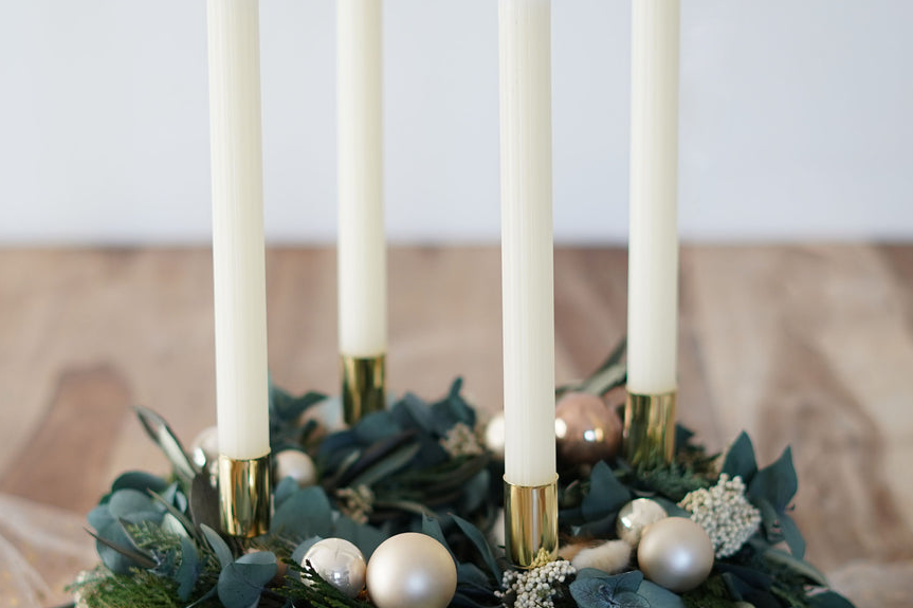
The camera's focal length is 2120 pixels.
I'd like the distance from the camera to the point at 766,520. 101.5 centimetres
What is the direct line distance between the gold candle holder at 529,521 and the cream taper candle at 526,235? 13.5 centimetres
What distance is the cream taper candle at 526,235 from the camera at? 90.4 centimetres
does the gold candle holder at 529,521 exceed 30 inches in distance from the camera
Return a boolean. true
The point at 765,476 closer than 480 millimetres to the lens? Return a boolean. false
